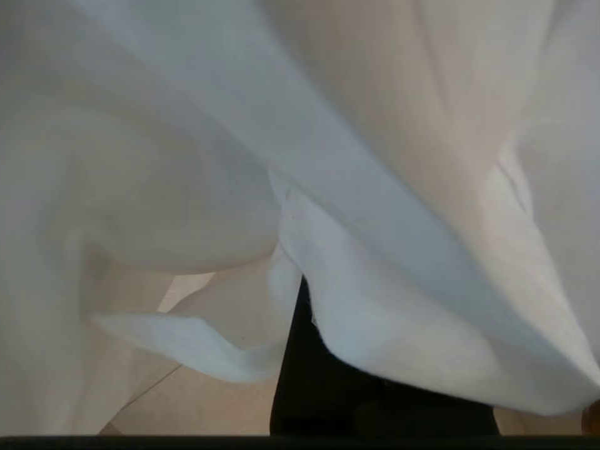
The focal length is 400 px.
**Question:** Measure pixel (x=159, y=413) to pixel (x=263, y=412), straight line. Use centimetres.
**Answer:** Around 17.8 cm.

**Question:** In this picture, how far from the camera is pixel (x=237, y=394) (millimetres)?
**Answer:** It's 712 mm away.

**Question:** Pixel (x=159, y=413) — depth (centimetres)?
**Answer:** Somewhere near 66.7 cm.

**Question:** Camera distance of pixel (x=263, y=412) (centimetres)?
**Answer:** Roughly 73.3 cm.

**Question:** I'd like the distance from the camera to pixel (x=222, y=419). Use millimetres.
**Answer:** Roughly 711 mm from the viewpoint.

